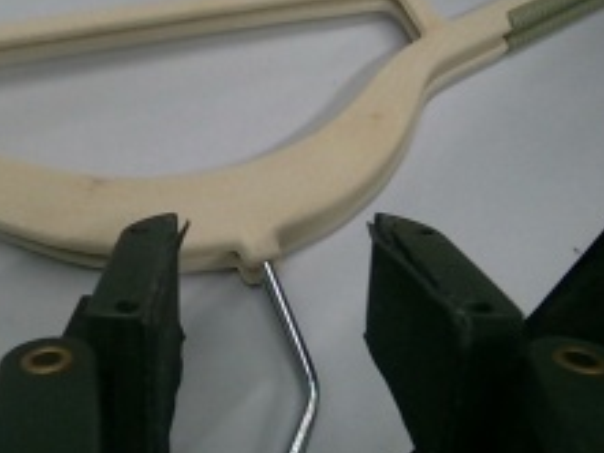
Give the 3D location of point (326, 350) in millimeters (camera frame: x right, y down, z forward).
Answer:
(5, 27, 129)

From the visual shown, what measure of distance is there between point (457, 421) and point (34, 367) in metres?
0.051

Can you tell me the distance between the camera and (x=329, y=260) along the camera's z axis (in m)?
0.139

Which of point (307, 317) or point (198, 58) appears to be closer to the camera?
point (307, 317)

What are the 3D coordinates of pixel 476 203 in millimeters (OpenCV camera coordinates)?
(44, -6, 160)

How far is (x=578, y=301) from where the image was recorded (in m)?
0.267

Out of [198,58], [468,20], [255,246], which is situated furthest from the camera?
[468,20]

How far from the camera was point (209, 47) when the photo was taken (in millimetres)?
159

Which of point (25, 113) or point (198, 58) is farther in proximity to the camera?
point (198, 58)

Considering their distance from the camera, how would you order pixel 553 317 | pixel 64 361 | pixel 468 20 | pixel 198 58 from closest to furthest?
pixel 64 361, pixel 198 58, pixel 468 20, pixel 553 317

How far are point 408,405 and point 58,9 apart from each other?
0.133 m

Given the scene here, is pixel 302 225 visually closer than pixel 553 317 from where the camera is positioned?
Yes

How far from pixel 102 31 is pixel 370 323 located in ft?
0.336

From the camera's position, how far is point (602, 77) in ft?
0.652

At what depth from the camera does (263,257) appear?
0.126m

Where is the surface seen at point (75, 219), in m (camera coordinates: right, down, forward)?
(-0.047, -0.001, 0.117)

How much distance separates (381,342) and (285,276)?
4.4cm

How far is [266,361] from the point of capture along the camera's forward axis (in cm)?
12.3

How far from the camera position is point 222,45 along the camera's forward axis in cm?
16.1

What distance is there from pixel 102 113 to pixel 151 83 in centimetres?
1.6

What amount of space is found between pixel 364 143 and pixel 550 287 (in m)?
0.057

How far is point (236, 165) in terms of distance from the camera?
14.4 cm

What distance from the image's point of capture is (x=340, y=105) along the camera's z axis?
6.40 inches
